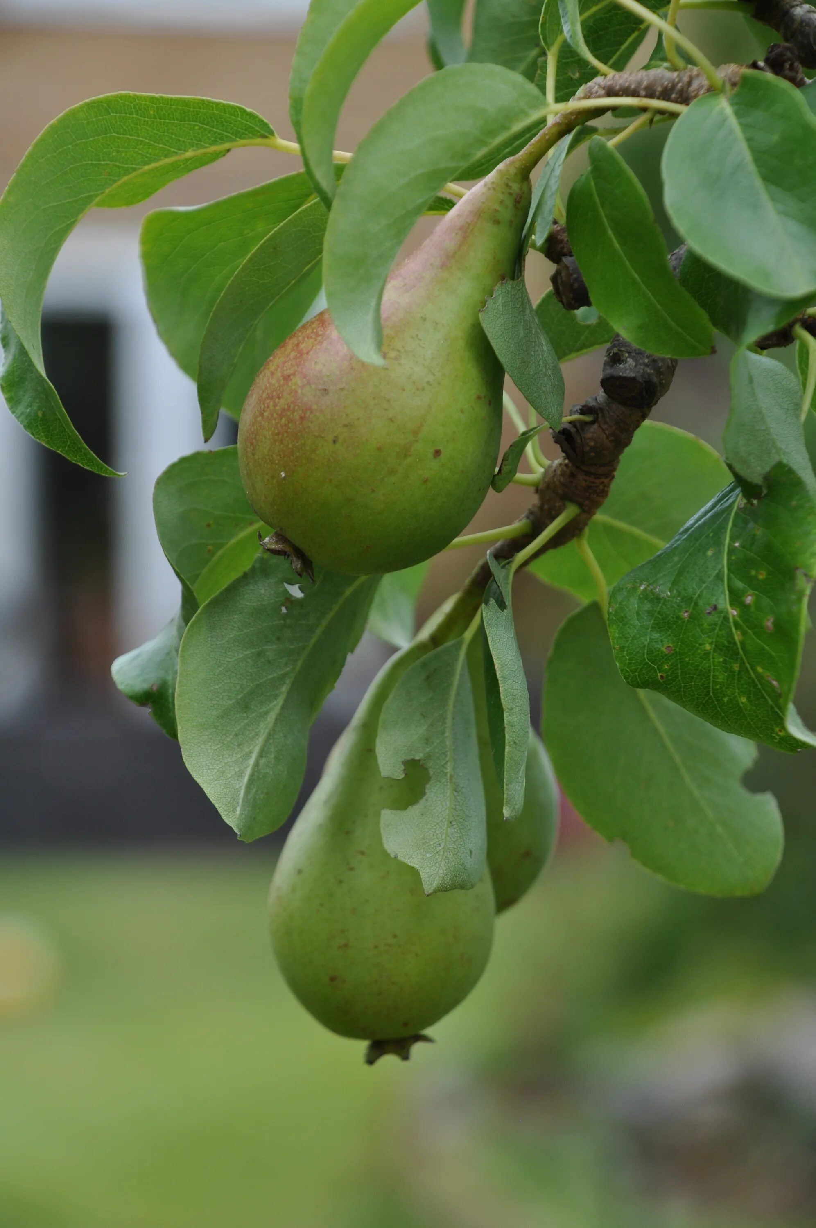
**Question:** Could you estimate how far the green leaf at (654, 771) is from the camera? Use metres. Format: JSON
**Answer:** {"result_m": 0.543}

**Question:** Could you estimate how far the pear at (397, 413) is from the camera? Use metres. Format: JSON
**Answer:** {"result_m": 0.422}

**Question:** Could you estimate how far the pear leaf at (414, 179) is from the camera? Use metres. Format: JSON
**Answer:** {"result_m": 0.404}

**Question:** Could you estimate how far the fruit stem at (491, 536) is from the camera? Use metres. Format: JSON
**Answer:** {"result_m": 0.529}

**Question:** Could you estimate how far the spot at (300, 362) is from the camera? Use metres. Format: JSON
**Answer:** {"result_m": 0.429}

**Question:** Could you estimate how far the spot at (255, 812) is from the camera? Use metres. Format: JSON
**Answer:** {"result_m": 0.467}

